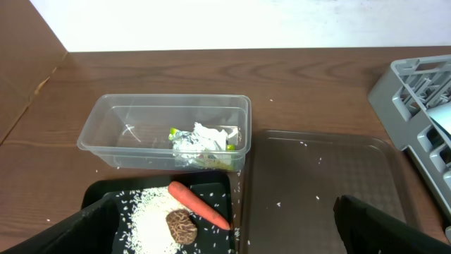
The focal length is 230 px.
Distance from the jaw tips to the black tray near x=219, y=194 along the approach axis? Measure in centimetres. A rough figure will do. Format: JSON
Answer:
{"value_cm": 27}
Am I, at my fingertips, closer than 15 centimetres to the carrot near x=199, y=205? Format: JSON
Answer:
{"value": false}
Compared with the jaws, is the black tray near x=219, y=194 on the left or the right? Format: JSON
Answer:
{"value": "left"}
